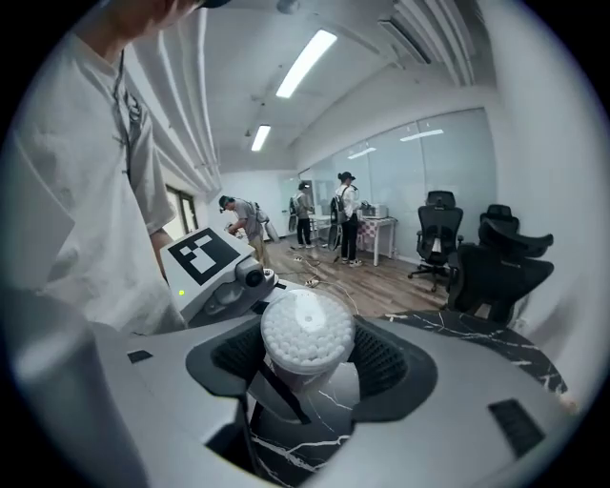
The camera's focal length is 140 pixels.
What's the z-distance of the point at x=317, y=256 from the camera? 10.8 ft
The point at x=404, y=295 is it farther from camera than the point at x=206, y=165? no
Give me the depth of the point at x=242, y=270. 0.4 ft
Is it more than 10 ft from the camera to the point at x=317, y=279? no
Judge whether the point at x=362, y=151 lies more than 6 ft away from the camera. yes
